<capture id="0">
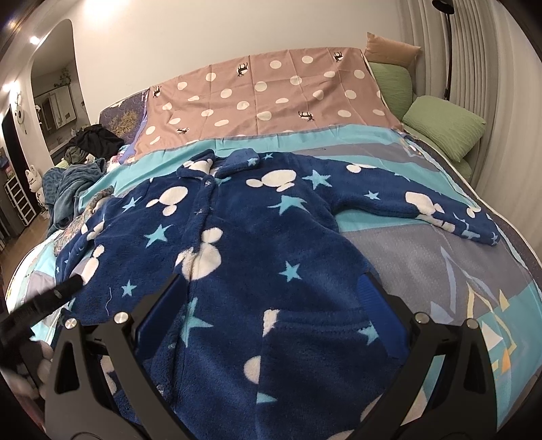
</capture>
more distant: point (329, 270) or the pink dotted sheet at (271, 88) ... pink dotted sheet at (271, 88)
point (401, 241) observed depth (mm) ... 232
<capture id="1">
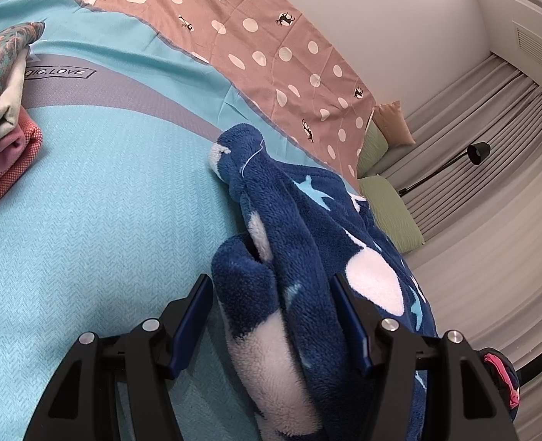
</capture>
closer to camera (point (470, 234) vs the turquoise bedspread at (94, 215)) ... turquoise bedspread at (94, 215)
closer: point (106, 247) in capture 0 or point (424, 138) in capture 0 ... point (106, 247) in capture 0
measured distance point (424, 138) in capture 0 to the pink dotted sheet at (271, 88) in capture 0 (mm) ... 858
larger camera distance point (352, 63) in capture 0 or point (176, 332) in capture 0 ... point (352, 63) in capture 0
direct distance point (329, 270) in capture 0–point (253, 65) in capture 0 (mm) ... 1271
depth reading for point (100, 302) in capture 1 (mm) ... 76
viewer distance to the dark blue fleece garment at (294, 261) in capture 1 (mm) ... 93
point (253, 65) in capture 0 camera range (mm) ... 1013
